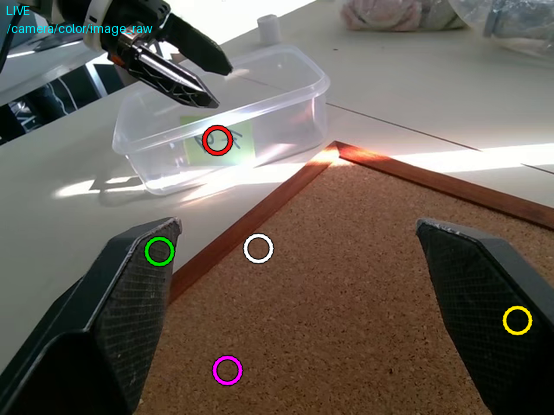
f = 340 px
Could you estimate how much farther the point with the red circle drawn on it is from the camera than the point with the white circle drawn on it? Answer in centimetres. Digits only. 5.6
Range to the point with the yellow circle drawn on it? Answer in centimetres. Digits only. 6.1
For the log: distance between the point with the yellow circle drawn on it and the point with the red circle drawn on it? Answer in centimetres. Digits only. 27.0
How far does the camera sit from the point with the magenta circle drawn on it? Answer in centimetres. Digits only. 18.4
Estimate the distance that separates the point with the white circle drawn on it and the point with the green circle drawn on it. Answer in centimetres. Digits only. 16.4
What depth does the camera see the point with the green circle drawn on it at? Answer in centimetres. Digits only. 8.4
